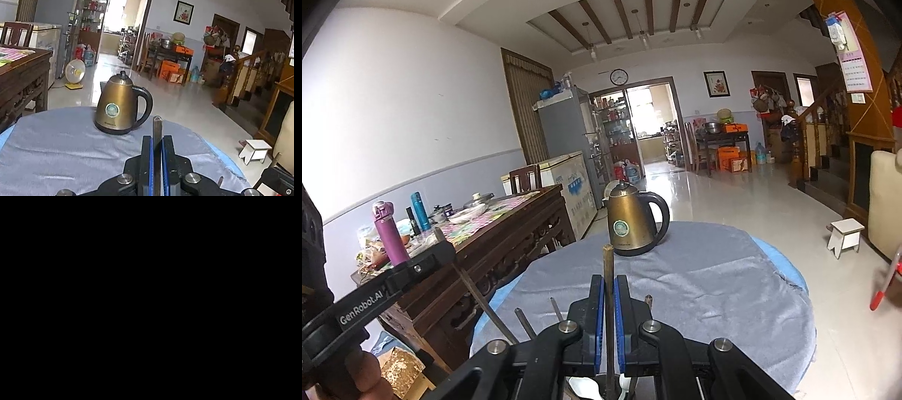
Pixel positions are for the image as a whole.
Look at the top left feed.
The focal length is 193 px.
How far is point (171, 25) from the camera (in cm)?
481.5
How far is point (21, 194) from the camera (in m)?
0.321
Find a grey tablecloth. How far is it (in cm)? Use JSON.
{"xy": [54, 159], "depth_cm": 48.2}
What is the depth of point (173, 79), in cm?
452.0
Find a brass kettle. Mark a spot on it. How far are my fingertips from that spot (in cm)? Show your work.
Where the fingertips would meet: at (153, 141), depth: about 13.1 cm
Brass kettle: at (120, 107), depth: about 68.9 cm
Ahead = object depth - fingertip depth = 68.9 - 13.1 = 55.8 cm
Right of the fingertips: about -12.1 cm
Down from the fingertips: about 2.2 cm
Straight-line distance = sqrt(ahead^2 + right^2 + down^2) = sqrt(55.8^2 + (-12.1)^2 + 2.2^2) = 57.1 cm
